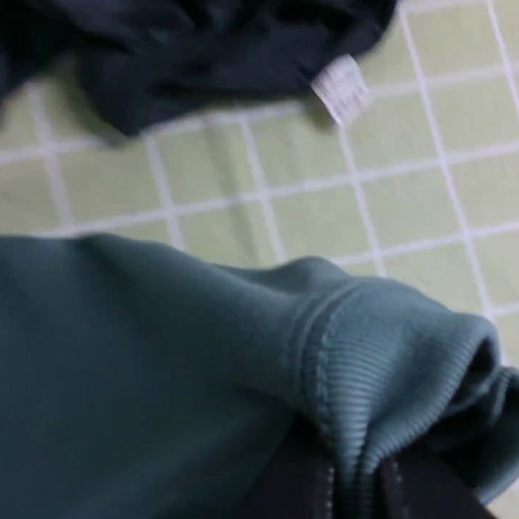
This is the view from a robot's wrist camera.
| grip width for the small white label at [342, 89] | 2.3cm |
